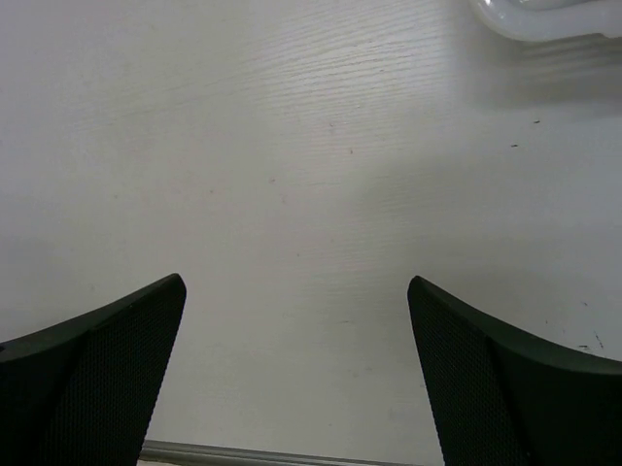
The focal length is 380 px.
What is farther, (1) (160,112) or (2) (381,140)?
(1) (160,112)

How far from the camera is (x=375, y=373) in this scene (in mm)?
369

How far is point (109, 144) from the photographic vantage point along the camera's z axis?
393 mm

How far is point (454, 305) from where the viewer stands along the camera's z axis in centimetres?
11.0

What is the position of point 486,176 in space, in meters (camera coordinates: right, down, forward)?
(0.140, -0.050, 0.302)

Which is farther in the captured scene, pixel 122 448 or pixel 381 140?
pixel 381 140

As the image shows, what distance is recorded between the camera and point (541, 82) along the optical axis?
277 mm

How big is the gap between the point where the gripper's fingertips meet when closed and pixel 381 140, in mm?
206

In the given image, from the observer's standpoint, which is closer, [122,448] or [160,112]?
[122,448]

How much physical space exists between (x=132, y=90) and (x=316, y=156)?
0.198m

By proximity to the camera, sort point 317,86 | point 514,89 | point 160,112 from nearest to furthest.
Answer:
point 514,89 → point 317,86 → point 160,112

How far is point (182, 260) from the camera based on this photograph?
0.401 metres

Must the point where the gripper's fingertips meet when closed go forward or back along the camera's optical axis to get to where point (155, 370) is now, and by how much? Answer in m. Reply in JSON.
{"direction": "back", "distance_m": 0.028}

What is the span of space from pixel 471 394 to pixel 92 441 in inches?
3.55

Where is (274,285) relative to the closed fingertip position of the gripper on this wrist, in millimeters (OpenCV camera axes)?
(-30, 30, 228)

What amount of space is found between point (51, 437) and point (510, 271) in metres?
0.323

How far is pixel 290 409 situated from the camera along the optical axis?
407 millimetres

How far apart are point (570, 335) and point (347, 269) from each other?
7.59 inches

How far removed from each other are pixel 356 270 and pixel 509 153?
0.519 feet

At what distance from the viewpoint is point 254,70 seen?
1.095 feet

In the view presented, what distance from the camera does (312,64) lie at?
319mm

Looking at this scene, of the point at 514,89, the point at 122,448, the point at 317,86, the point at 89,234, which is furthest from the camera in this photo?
the point at 89,234

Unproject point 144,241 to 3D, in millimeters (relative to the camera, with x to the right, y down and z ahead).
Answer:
(-180, 3, 409)

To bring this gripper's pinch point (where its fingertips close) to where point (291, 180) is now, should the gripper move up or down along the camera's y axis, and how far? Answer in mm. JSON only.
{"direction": "up", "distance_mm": 70}

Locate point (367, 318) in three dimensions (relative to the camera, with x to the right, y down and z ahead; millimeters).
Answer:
(53, 75, 358)

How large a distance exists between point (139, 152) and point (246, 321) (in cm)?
20.5

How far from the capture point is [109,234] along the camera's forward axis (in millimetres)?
420
